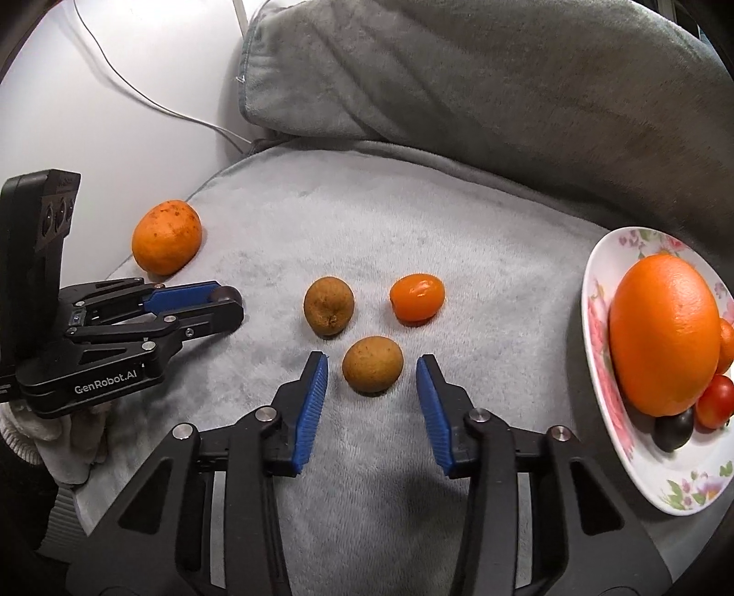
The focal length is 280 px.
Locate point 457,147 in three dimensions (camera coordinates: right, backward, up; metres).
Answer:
(0.078, -0.220, 0.126)

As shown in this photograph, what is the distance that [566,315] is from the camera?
0.129 meters

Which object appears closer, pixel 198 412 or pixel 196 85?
pixel 198 412

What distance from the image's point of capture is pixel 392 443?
10.8 cm

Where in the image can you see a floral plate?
(610, 412)

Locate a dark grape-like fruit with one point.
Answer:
[672,428]

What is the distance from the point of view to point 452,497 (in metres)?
0.088

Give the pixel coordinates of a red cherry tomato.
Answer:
[716,401]

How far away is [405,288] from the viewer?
0.454 feet

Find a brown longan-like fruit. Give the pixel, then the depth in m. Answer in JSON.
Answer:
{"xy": [328, 306], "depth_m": 0.137}

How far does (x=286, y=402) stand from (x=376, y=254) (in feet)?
0.381

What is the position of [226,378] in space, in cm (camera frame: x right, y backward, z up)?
(-7.9, -13.8, -5.0)

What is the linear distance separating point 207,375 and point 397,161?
24.1 centimetres

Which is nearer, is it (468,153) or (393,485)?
(393,485)

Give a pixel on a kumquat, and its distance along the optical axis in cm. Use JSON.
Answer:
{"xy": [418, 297], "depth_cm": 13.5}

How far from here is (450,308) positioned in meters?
0.146

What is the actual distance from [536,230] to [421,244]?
85 mm

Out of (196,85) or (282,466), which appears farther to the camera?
(196,85)

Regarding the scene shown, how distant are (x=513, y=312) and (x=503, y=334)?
15 mm

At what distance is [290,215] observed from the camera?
0.224 metres

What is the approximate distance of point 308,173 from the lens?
26.8cm

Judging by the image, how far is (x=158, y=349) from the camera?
99mm
